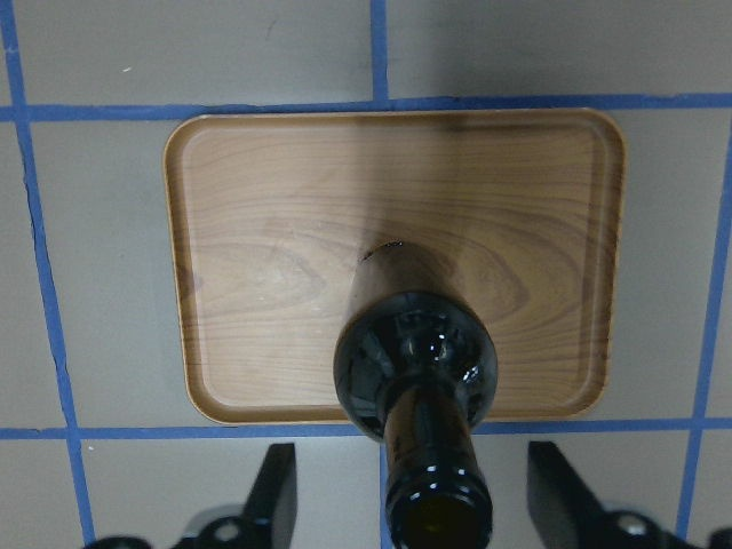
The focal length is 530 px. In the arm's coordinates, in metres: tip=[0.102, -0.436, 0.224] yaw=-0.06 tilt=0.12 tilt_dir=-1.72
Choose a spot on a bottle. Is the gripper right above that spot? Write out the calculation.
Bottle: at (415, 372)
Going straight down, the gripper lands at: (410, 466)
Offset right in the image: about 0.005 m
Offset up in the image: about 0.012 m
Image right, in the arm's axes = (cos(yaw), sin(yaw)) = (cos(-0.06), sin(-0.06)) = (0.998, -0.060)
Image up, in the arm's axes = (-sin(yaw), cos(yaw)) = (0.060, 0.998)
Move = offset right * image right + offset up * image up = 0.005 * (0.998, -0.060) + 0.012 * (0.060, 0.998) = (0.006, 0.012) m
Target = tip + move = (0.102, -0.436) + (0.006, 0.012) = (0.108, -0.424) m
Distance to move = sqrt(0.006^2 + 0.012^2) = 0.013 m
Lined up (within 0.02 m)? 0.013 < 0.02, so yes
